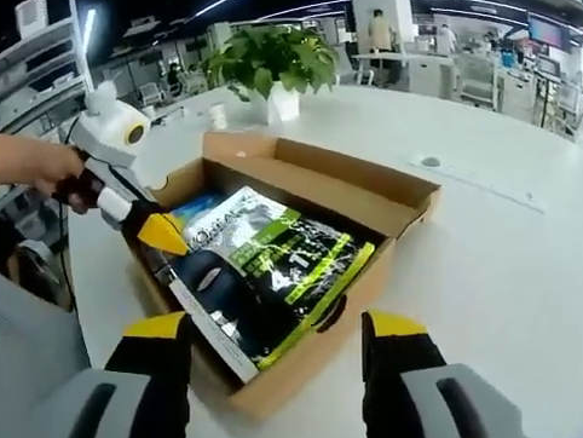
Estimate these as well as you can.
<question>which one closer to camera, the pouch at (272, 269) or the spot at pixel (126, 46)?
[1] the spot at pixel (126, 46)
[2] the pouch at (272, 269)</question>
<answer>2</answer>
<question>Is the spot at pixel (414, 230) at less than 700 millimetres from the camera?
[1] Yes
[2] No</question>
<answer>1</answer>
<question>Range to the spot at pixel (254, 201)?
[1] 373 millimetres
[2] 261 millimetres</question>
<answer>2</answer>
